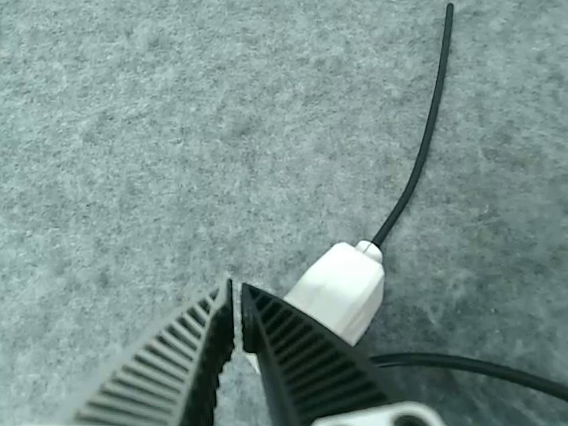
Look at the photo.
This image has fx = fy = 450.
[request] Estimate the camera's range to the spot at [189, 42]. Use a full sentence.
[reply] Looking through the camera, the spot at [189, 42] is about 9.7 in away.
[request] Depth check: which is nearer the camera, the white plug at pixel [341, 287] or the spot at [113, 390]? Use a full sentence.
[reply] Between the spot at [113, 390] and the white plug at pixel [341, 287], the nearer to the camera turns out to be the spot at [113, 390].
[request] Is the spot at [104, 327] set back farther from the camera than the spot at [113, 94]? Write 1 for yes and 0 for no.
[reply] 0
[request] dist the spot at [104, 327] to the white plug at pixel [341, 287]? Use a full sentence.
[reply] Measured in 3D, the distance from the spot at [104, 327] to the white plug at pixel [341, 287] is 4.5 in.
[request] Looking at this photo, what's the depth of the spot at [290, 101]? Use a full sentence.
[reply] The camera's distance to the spot at [290, 101] comes out to 9.2 in.
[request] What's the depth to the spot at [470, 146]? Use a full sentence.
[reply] The camera's distance to the spot at [470, 146] comes out to 8.7 in.
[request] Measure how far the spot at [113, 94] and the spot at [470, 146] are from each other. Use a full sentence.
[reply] The distance separating the spot at [113, 94] and the spot at [470, 146] is roughly 7.2 in.
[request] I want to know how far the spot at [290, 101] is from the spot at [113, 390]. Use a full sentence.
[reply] distance from the spot at [290, 101] to the spot at [113, 390] is roughly 7.0 in
